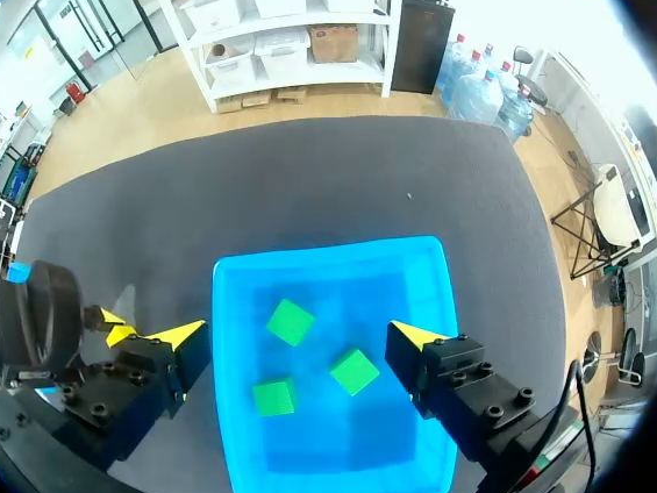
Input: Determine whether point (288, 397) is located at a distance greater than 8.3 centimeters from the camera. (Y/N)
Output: Y
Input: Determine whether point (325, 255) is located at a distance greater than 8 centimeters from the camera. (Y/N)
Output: Y
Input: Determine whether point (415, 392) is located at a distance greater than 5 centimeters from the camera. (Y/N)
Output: Y
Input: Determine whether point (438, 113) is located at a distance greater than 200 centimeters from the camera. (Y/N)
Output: N
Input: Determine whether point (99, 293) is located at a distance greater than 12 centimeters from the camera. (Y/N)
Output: Y
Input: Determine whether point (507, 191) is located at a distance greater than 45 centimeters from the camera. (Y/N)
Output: N
